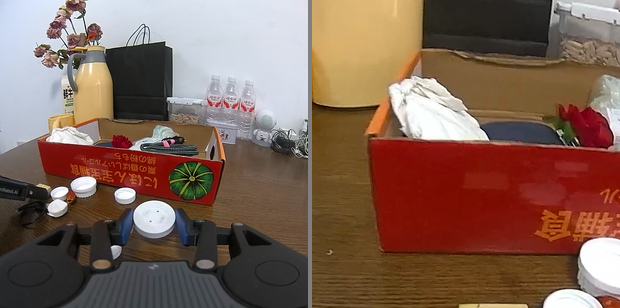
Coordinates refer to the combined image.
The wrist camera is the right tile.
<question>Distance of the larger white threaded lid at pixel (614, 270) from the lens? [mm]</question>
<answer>Approx. 185 mm</answer>
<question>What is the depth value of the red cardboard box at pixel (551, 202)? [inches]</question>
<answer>Approx. 7.8 in</answer>
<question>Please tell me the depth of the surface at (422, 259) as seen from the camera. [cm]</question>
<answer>Approx. 21.2 cm</answer>
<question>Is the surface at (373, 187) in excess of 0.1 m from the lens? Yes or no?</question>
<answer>Yes</answer>
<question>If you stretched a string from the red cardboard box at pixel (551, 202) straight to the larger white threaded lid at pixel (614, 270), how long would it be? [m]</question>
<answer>Approx. 0.049 m</answer>
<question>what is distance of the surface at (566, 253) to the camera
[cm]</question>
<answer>Approx. 21.8 cm</answer>
